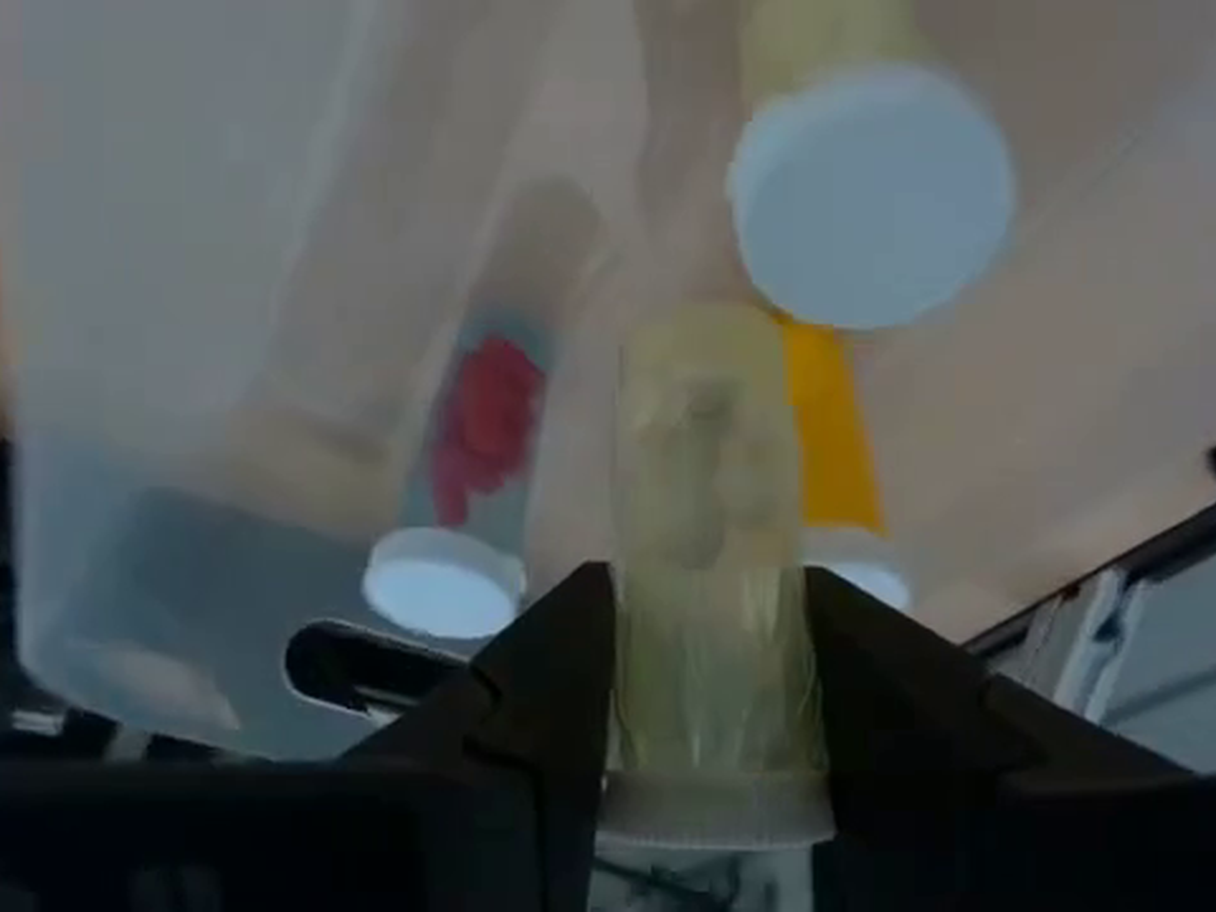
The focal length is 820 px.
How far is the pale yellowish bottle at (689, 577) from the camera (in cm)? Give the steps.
Physical size ≈ 2.2 cm
Edge pixels: (614, 577), (804, 577)
Size in the image = 804 − 614 = 190 px
Depth = focal length × physical size ÷ size in the image = 820 × 2.2 ÷ 190 = 9.5 cm
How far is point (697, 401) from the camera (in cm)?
10.0
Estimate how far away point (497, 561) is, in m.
0.148
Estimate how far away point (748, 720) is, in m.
0.084
